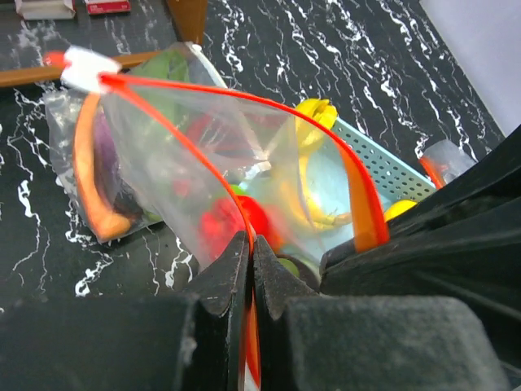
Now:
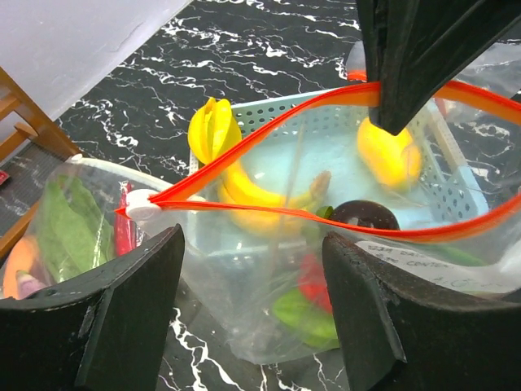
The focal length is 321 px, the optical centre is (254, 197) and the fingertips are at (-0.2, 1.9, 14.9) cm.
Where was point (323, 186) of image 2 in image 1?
[343, 222]
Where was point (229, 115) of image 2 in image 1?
[331, 125]
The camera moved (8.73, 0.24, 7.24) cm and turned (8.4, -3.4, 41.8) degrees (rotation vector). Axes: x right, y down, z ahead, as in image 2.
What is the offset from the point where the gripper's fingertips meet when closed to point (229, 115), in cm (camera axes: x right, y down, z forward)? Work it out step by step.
Same point in image 1: (331, 125)
Lens distortion: small
Corrected for the turn = (331, 125) rotated by (-8.4, 3.4, -41.8) degrees = (297, 130)
Disparity in x = 297 − 229 = 68 px
Pixels from centre = 297 − 254 = 43 px
Depth = (focal length × move right − pixels from centre × move ahead) / disparity = (321 × 8.73 − 43 × 7.24) / 68 = (2802.33 − 311.32) / 68 = 2491.01 / 68 = 36.6 cm
Right of the camera = (x − centre x) × depth / focal length = (229 − 254) × 36.6 / 321 = -2.9 cm
Down from the camera = (y − centre y) × depth / focal length = (115 − 197) × 36.6 / 321 = -9.3 cm
Offset = (right, down, depth) − fingertips = (-2.9, -9.3, 36.6) − (-0.2, 1.9, 14.9) = (-2.7, -11.2, 21.7) cm
Between the fingers? no
